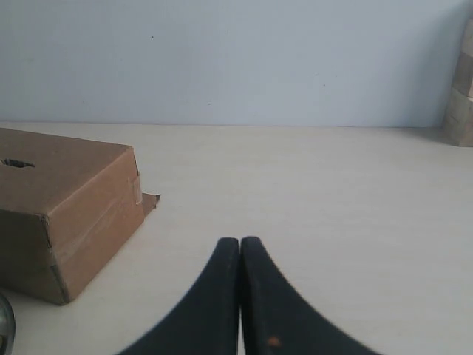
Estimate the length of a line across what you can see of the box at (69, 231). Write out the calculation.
True size ~ 16.7 cm
Opposite edges: (60, 305), (82, 139)
Apparent size = sqrt((82 - 60)**2 + (305 - 139)**2) = 167 px
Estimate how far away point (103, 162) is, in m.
0.363
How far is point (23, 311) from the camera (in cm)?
33.8
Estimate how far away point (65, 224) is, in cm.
31.2
